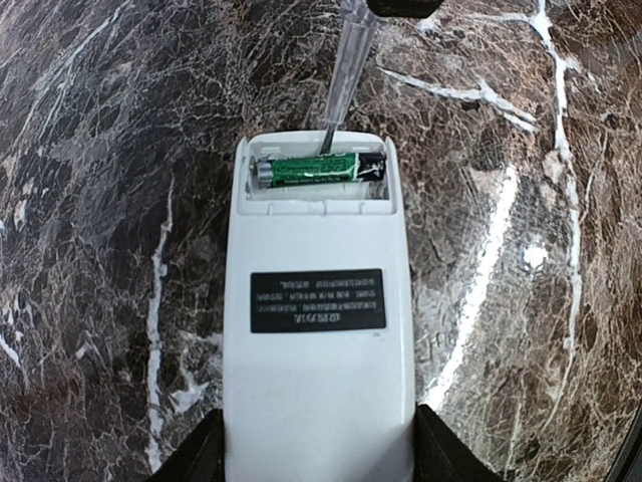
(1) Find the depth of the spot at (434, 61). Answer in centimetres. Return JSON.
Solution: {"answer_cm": 12.8}
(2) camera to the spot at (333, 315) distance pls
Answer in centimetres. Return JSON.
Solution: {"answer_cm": 9.1}
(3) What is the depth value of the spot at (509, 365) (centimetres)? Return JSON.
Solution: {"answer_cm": 11.2}
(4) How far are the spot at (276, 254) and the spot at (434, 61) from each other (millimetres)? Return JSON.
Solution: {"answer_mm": 107}
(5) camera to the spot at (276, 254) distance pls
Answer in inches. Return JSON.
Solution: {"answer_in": 3.8}
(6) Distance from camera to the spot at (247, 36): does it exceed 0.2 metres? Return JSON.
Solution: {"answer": false}
